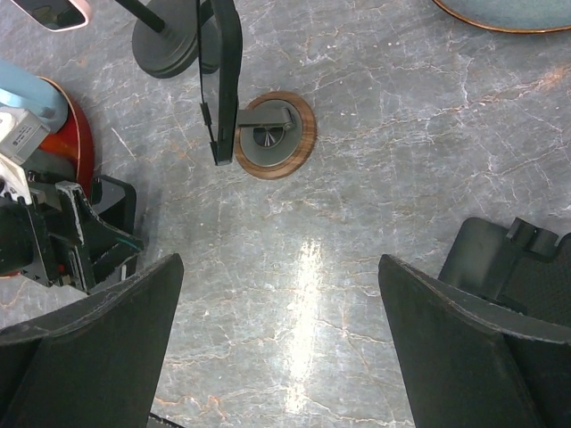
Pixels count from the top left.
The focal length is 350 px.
- Between the spot at pixel 278,18 and the spot at pixel 472,408, what's the distance in cm?
- Looks like 40.2 cm.
- distance from camera to the spot at pixel 62,186 in cm?
- Maybe 29.0 cm.
- how far the spot at pixel 62,186 from the spot at pixel 346,73
(in cm)
- Estimated: 27.8 cm.
- Is the spot at pixel 472,408 more remote from the camera than the spot at pixel 278,18? Yes or no?
- No
- Give me the range from the camera to the spot at pixel 96,95. (in cm)
- It's about 49.0 cm away.
- Which of the spot at pixel 346,73 and the spot at pixel 185,94 is at the front, depth-wise?
- The spot at pixel 346,73 is nearer.
- For this image, is the spot at pixel 363,283 less than 20 cm away from the camera? Yes or no?
- No
